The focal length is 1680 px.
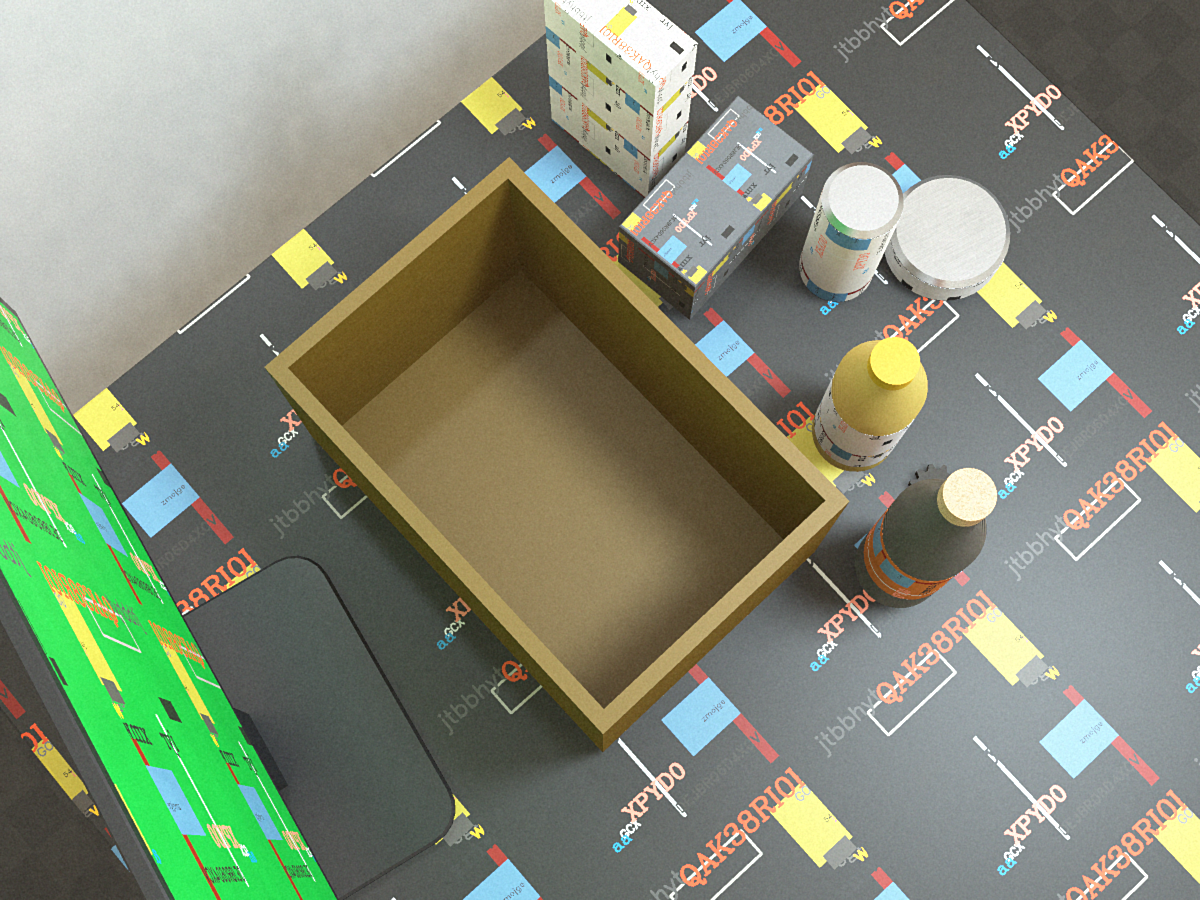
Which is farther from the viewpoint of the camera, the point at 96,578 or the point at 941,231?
the point at 941,231

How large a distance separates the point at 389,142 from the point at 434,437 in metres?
0.682

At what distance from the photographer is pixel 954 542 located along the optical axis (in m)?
0.985

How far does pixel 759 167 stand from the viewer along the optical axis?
1151 mm

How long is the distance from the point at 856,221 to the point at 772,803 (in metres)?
0.388

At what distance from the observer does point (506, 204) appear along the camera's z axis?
1.079 meters

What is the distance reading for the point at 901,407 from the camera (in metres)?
1.045

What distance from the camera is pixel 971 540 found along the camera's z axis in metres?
0.994

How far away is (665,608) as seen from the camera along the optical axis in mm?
1149

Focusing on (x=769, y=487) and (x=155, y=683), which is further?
(x=769, y=487)

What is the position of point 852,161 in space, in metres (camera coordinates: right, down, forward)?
(0.185, -0.211, 1.230)

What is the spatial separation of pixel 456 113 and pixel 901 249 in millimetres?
340

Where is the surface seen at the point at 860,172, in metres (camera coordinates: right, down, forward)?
(0.168, -0.179, 1.084)

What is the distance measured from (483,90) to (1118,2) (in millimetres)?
1151

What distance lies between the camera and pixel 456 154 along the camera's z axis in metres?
1.231

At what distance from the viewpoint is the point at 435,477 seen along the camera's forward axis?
46.09 inches
